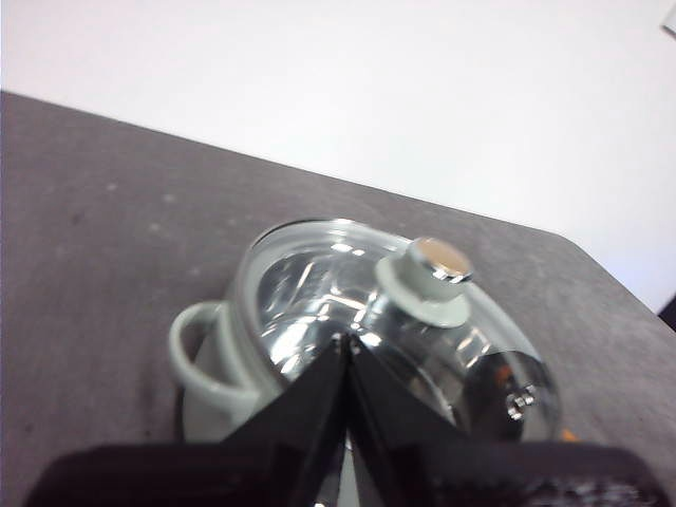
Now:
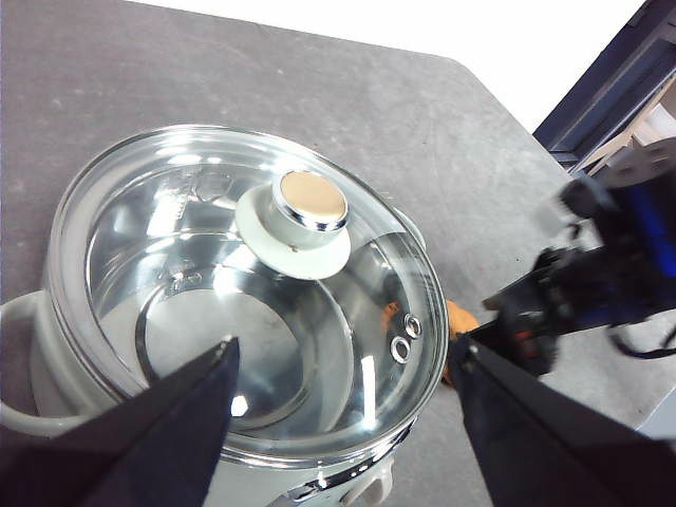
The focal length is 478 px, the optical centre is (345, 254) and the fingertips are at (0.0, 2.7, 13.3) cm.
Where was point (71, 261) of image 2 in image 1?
[250, 285]
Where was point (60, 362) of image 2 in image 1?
[230, 349]
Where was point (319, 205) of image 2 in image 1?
[448, 263]
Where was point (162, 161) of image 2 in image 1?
[322, 243]
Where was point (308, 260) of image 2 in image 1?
[435, 310]
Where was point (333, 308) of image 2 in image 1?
[433, 392]
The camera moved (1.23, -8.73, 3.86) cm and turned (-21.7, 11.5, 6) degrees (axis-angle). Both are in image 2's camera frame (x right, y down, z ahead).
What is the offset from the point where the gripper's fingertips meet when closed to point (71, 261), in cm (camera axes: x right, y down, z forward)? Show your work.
In image 1: (250, 285)
Lens distortion: small
Without the rotation = (250, 285) rotated by (21.7, -11.5, -6) degrees = (131, 111)
Shift in y = 111 - 261 = -150 px
Pixels from centre = 111 - 254 = -143 px
Depth = (focal length × move down - pixels from centre × move ahead) / shift = (478 × (-8.73) - (-143) × 3.86) / (-150) = (-4172.94 - (-551.98)) / (-150) = -3620.96 / (-150) = 24.1 cm
Right of the camera = (x - centre x) × depth / focal length = (71 - 345) × 24.1 / 478 = -13.8 cm
Down from the camera = (y - centre y) × depth / focal length = (261 - 254) × 24.1 / 478 = 0.4 cm
Offset = (right, down, depth) - fingertips = (-13.8, 0.4, 24.1) - (0.0, 2.7, 13.3) = (-13.8, -2.3, 10.8) cm
If I closed now, would that point be between the fingertips? no
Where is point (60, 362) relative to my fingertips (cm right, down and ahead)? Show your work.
In image 1: (230, 349)
Lens distortion: small
Without the rotation = (230, 349) rotated by (21.7, -11.5, -6) degrees = (124, 183)
Shift in y = 183 - 362 = -179 px
Pixels from centre = 183 - 254 = -71 px
Depth = (focal length × move down - pixels from centre × move ahead) / shift = (478 × (-8.73) - (-71) × 3.86) / (-179) = (-4172.94 - (-274.06)) / (-179) = -3898.88 / (-179) = 21.8 cm
Right of the camera = (x - centre x) × depth / focal length = (60 - 345) × 21.8 / 478 = -13.0 cm
Down from the camera = (y - centre y) × depth / focal length = (362 - 254) × 21.8 / 478 = 4.9 cm
Offset = (right, down, depth) - fingertips = (-13.0, 4.9, 21.8) - (0.0, 2.7, 13.3) = (-13.0, 2.2, 8.5) cm
If I closed now, would that point be between the fingertips? no
